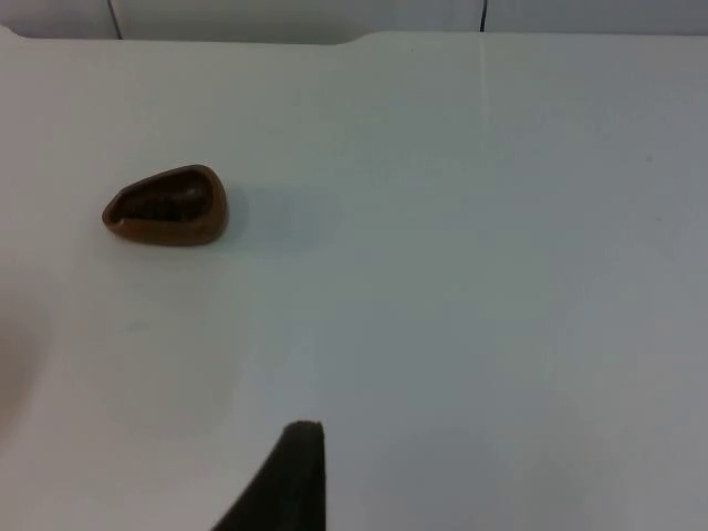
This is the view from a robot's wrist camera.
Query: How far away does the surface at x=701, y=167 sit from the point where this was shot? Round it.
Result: Looks like 23 inches.
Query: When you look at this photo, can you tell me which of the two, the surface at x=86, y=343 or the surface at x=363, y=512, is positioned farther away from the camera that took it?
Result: The surface at x=86, y=343 sits farther back.
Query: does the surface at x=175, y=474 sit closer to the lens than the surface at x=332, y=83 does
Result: yes
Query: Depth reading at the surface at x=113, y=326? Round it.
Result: 19 inches or so.
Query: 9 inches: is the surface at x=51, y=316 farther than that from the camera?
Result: yes
